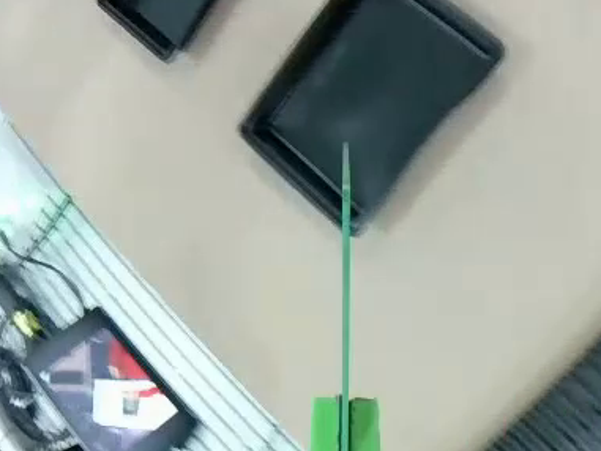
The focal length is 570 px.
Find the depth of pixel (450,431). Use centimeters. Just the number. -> 44.6
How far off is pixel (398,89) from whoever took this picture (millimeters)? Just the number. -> 442
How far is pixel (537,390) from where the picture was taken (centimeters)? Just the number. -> 40.9
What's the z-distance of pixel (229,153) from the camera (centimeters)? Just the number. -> 52.2
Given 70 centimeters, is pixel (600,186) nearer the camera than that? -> yes
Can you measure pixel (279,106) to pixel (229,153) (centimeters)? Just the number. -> 7.1
